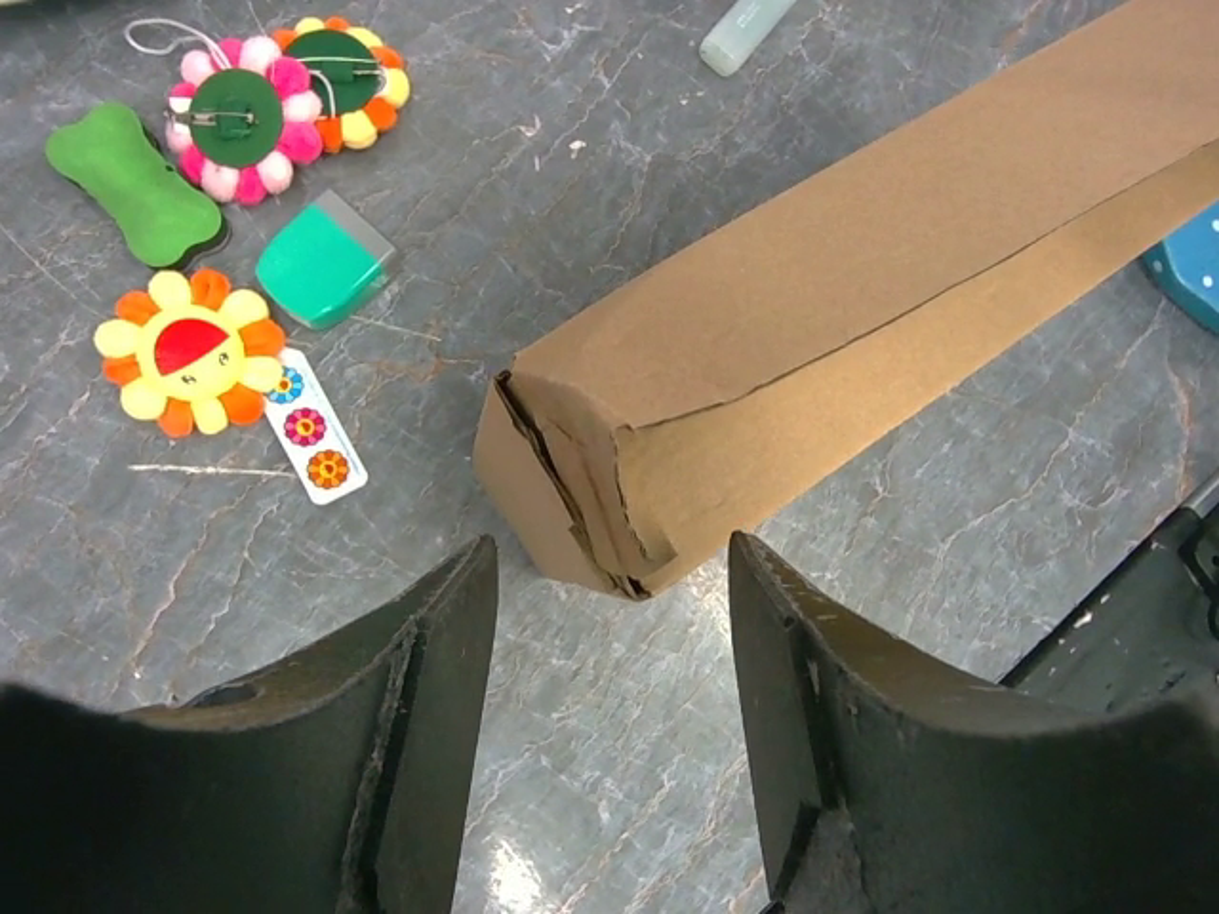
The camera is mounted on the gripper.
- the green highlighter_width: 51 mm
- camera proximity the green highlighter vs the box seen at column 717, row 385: the box
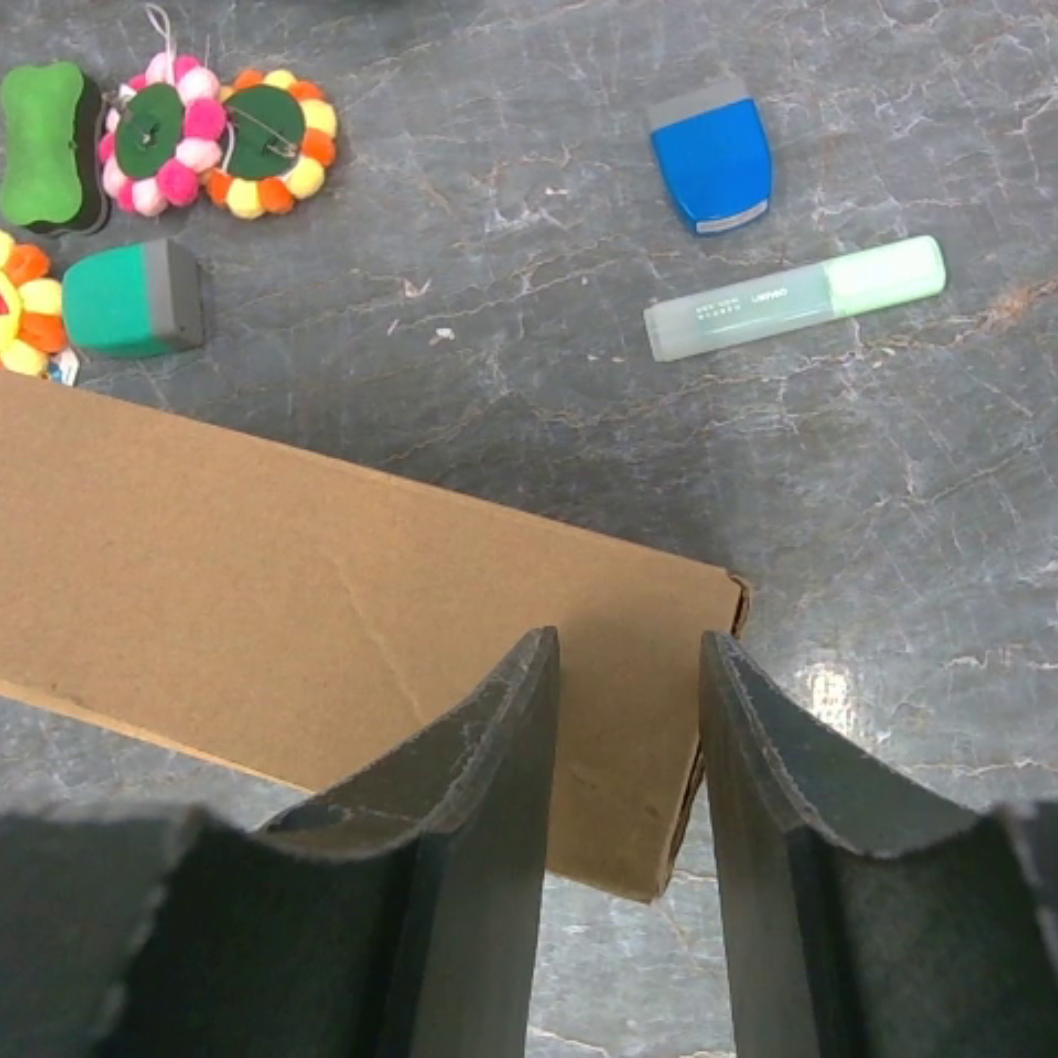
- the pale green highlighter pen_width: 22 mm
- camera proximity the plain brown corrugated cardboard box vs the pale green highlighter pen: the plain brown corrugated cardboard box
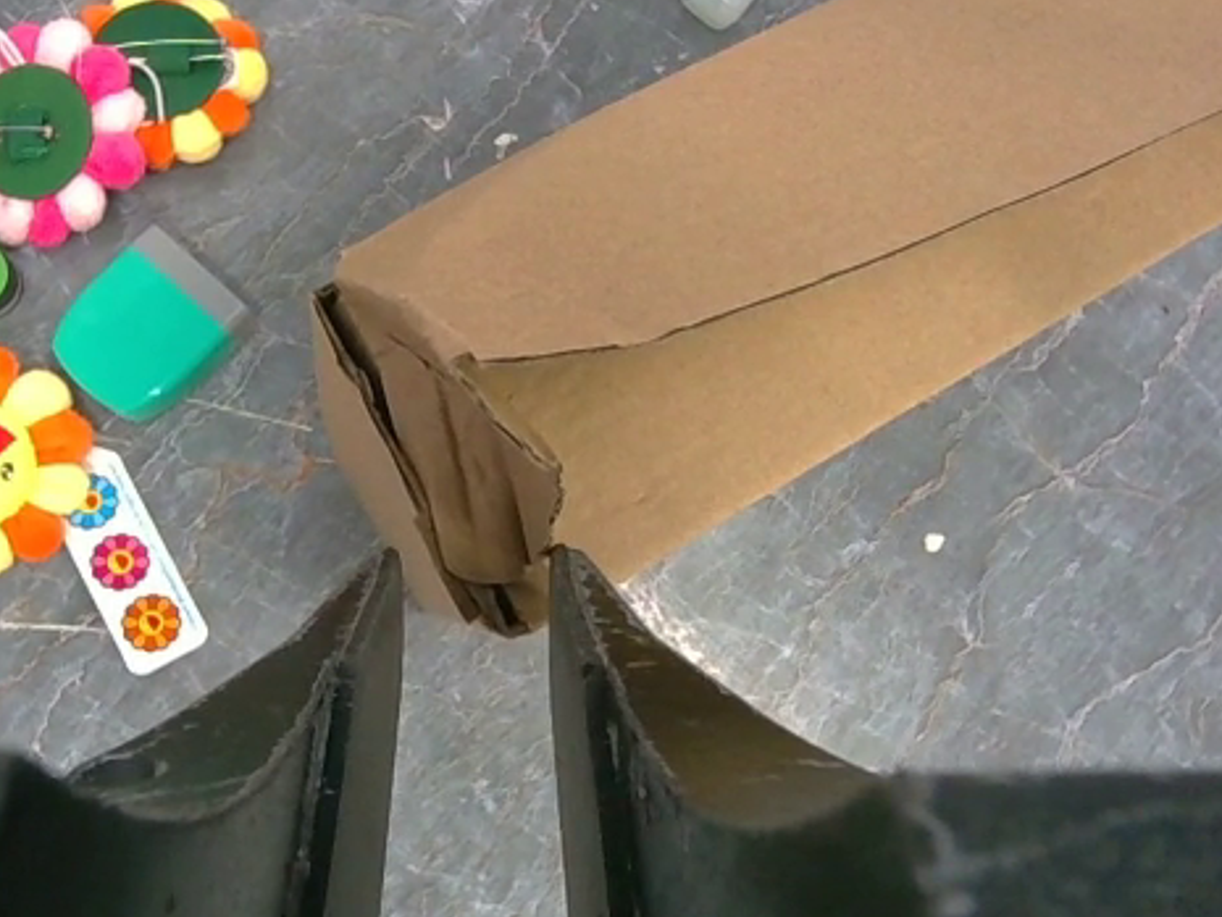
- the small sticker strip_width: 25 mm
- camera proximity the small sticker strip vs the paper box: the paper box
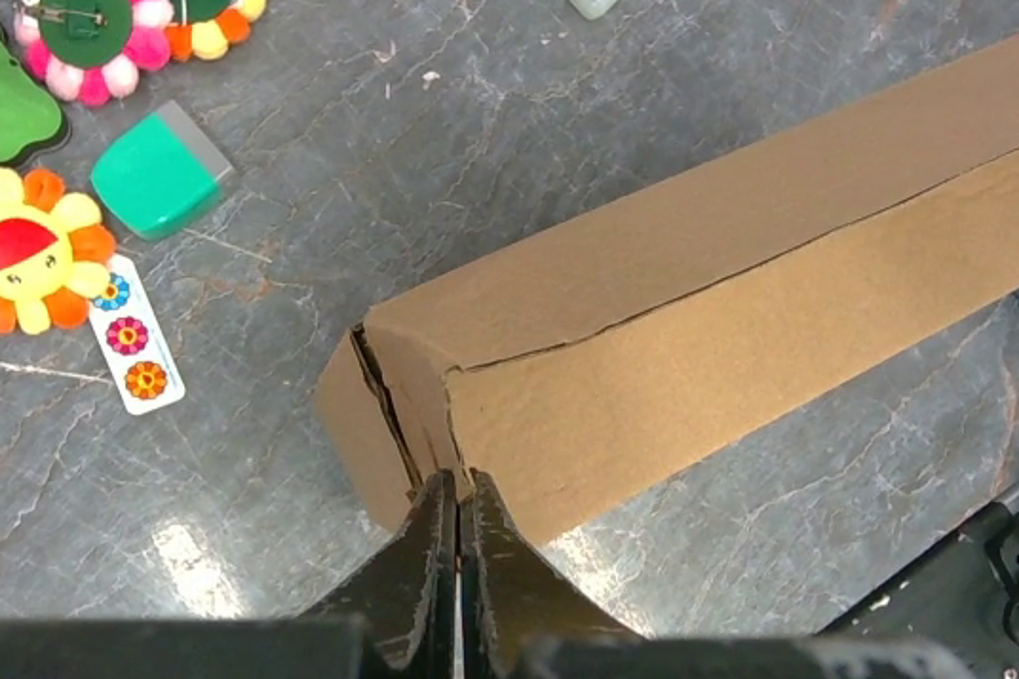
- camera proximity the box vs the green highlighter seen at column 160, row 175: the box
